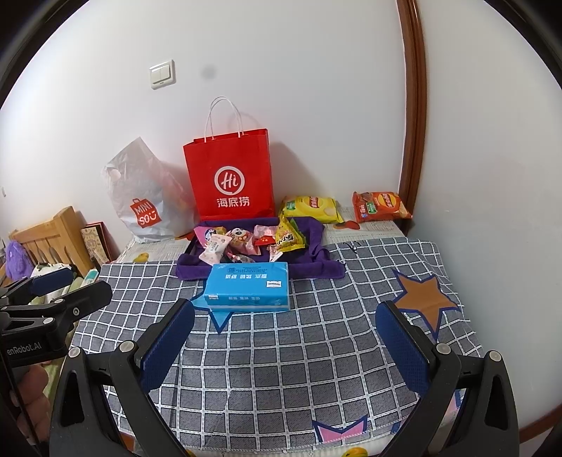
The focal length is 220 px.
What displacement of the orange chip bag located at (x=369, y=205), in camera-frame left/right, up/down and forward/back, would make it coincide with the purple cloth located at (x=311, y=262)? Left by 20.8 cm, down by 16.0 cm, back by 15.8 cm
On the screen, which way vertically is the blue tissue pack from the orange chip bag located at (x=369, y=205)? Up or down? Down
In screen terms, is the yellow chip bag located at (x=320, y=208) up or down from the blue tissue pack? Up
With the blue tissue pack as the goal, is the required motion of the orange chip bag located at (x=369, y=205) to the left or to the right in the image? Left
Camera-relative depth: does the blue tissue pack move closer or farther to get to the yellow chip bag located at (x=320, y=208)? Farther
